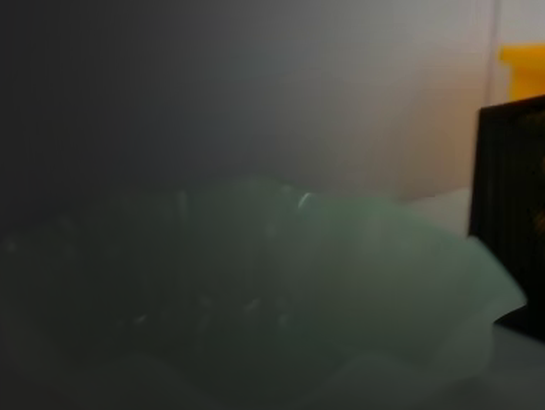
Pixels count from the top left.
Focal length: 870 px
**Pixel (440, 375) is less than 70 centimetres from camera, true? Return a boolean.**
true

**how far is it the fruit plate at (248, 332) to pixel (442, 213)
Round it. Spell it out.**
twenty-three centimetres

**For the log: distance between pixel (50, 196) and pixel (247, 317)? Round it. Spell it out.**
twelve centimetres

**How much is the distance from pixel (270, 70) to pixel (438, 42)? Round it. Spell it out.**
fifteen centimetres

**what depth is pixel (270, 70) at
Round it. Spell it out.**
fifty-one centimetres

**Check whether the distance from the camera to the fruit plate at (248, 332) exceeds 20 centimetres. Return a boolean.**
true

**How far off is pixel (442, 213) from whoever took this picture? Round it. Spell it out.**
sixty-one centimetres

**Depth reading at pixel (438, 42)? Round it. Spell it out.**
fifty-nine centimetres

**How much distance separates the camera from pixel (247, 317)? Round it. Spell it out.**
forty-four centimetres

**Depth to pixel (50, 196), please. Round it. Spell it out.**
forty-five centimetres

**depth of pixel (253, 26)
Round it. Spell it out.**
forty-nine centimetres

